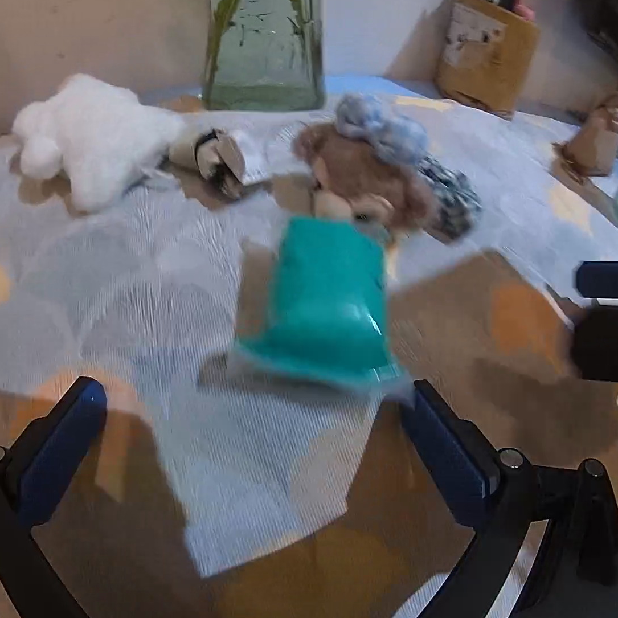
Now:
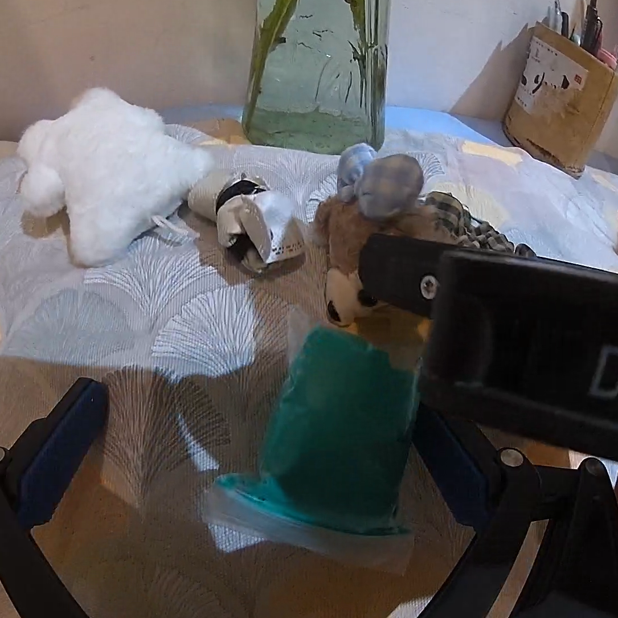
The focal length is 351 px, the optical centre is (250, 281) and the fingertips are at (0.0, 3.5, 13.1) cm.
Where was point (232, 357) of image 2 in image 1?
[225, 266]
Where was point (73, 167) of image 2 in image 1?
[71, 131]
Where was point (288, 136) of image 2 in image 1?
[243, 105]
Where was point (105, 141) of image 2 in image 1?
[96, 109]
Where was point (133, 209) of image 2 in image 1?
[126, 161]
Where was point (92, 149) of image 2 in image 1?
[87, 115]
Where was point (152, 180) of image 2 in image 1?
[140, 137]
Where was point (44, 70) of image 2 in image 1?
[17, 70]
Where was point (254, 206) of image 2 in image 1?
[229, 138]
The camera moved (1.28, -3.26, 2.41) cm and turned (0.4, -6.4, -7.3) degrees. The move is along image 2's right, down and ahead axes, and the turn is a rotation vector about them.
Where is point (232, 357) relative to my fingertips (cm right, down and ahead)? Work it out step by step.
Same point in image 1: (225, 266)
Lens distortion: small
With the camera's turn undone = (225, 266) rotated by (-0.4, 6.4, 7.3) degrees = (266, 268)
Shift in y = 268 - 357 = -89 px
Pixels from centre = 268 - 281 = -13 px
Depth = (focal length * move down - pixels from centre * move ahead) / shift = (351 * (-3.26) - (-13) * 2.41) / (-89) = (-1144.26 - (-31.33)) / (-89) = -1112.93 / (-89) = 12.5 cm
Right of the camera = (x - centre x) * depth / focal length = (232 - 250) * 12.5 / 351 = -0.6 cm
Down from the camera = (y - centre y) * depth / focal length = (357 - 281) * 12.5 / 351 = 2.7 cm
From the fingertips = (right, down, depth) - fingertips = (-0.6, 2.7, 12.5) - (0.0, 3.5, 13.1) = (-0.6, -0.8, -0.6) cm
Between the fingers? yes
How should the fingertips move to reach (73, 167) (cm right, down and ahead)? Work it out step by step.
Same point in image 1: (71, 131)
Lens distortion: too large to triangulate
Estimated depth: about 13.0 cm
Right of the camera: about -7.5 cm
Down from the camera: about -4.9 cm
From the fingertips = (right, down, depth) - fingertips = (-7.5, -4.9, 13.0) - (0.0, 3.5, 13.1) = (-7.5, -8.4, -0.1) cm
Between the fingers? no
